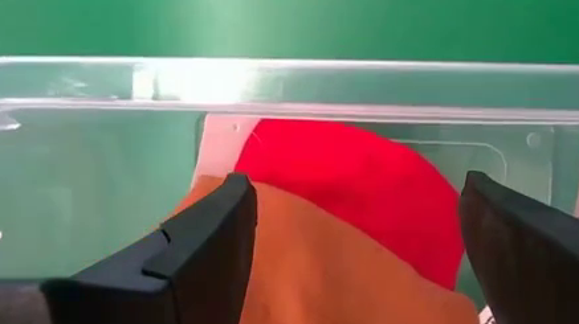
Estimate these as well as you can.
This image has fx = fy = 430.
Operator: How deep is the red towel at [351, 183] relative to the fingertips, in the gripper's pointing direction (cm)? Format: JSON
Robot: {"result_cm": 9.3}
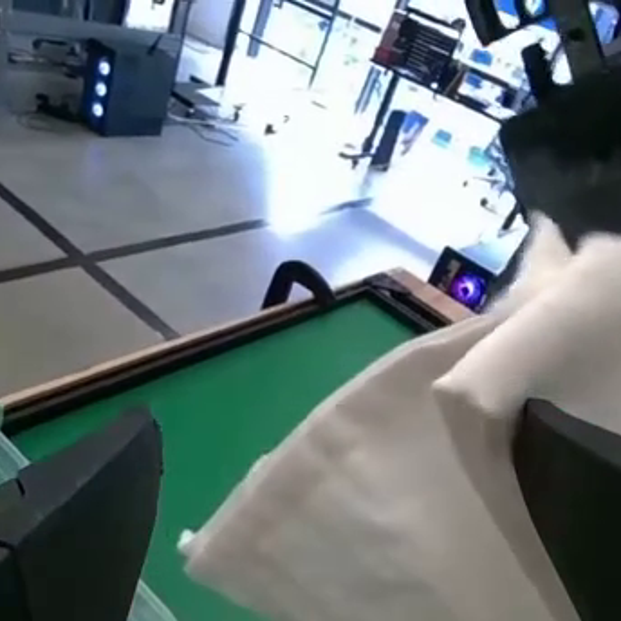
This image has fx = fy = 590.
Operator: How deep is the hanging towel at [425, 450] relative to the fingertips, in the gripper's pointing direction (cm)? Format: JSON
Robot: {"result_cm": 0.6}
